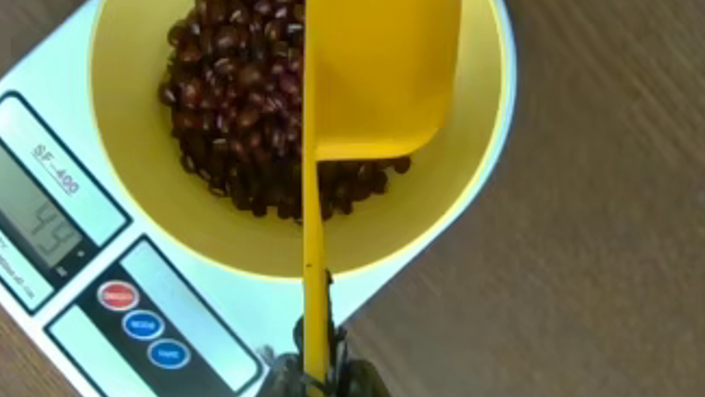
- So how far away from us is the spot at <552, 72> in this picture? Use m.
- 0.285 m
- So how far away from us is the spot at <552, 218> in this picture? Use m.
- 0.288 m
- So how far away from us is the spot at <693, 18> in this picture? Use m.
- 0.286 m
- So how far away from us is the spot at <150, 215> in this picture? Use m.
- 0.202 m
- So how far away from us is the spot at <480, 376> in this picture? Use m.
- 0.290 m
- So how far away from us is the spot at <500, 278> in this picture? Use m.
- 0.288 m
